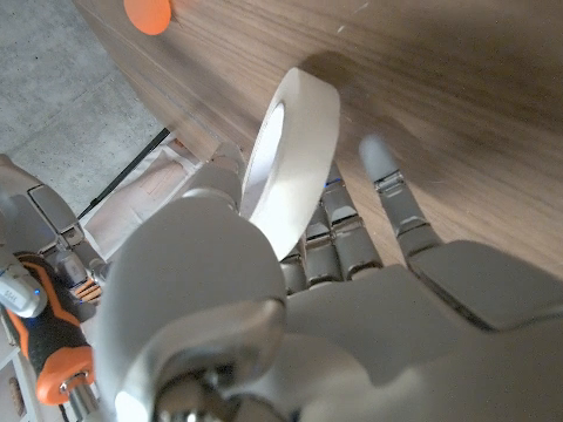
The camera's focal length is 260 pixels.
more distant: the surface at (18, 148) or the surface at (222, 104) = surface at (18, 148)
the surface at (223, 107) camera range (cm) = 34.4
camera depth of the surface at (161, 88) (cm) = 54.0
Euclidean the surface at (156, 179)–the surface at (161, 88) (cm) = 33.9
which farther the surface at (156, 179) vs the surface at (496, 15) = surface at (156, 179)
